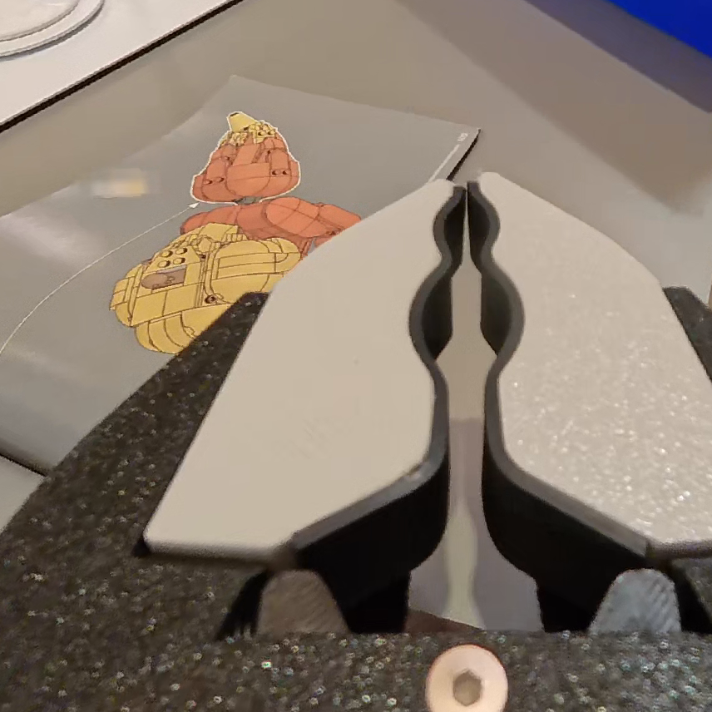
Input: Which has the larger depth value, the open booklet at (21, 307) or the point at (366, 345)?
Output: Looks like the open booklet at (21, 307).
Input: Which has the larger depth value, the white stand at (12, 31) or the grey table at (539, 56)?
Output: Looks like the white stand.
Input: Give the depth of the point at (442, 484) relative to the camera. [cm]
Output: 7.6 centimetres.
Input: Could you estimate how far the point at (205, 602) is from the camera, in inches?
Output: The point at (205, 602) sits about 2.7 inches away.
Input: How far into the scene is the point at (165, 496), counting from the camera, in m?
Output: Depth: 0.076 metres.
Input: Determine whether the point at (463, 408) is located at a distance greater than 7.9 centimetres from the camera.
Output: yes
